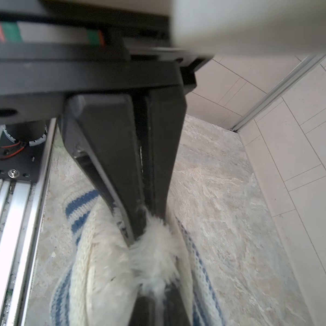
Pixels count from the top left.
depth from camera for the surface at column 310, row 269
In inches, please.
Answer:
Looks like 22.4 inches.
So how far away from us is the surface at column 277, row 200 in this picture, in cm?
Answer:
It's roughly 69.1 centimeters from the lens.
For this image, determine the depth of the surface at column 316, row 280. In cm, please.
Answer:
Its depth is about 55.1 centimeters.
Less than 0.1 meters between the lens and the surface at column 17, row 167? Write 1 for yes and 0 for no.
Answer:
0
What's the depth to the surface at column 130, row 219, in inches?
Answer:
Estimated at 3.1 inches.
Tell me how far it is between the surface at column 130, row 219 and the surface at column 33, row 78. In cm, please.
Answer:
Somewhere around 5.8 centimeters.
